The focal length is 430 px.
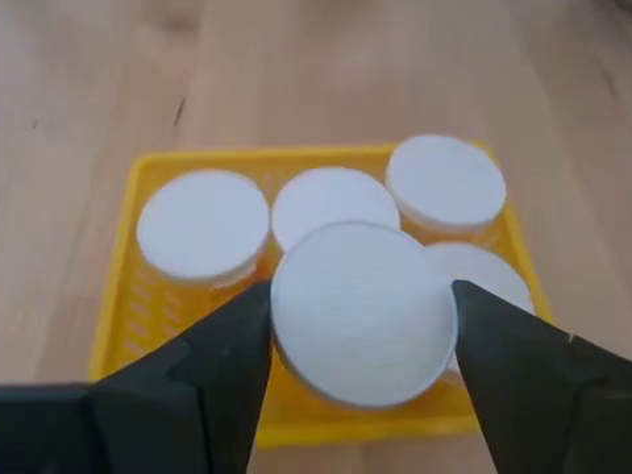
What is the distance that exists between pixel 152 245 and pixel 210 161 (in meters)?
0.051

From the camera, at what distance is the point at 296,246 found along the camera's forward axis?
102 millimetres

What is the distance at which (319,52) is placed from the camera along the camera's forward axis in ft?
0.940

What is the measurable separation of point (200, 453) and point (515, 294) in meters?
0.103

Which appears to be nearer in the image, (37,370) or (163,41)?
(37,370)

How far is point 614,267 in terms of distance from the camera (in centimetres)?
21.1

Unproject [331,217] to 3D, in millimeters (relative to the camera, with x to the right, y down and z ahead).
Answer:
(5, -7, 145)

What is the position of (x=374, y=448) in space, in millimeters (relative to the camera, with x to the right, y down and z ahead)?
(23, 84, 167)

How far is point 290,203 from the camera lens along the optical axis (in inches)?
5.85

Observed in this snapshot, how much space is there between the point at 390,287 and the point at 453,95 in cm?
21.2

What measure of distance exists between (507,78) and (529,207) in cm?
10.3

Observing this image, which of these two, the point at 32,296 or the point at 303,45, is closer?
the point at 32,296

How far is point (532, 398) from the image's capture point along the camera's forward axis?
0.069m

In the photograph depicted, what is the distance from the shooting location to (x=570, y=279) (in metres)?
0.208

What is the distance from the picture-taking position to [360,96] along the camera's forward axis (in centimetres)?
26.7

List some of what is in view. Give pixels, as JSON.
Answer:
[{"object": "yellow basket", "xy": [120, 310]}]

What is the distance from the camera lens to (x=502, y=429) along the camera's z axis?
79 mm

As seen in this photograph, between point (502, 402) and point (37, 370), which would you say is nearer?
point (502, 402)
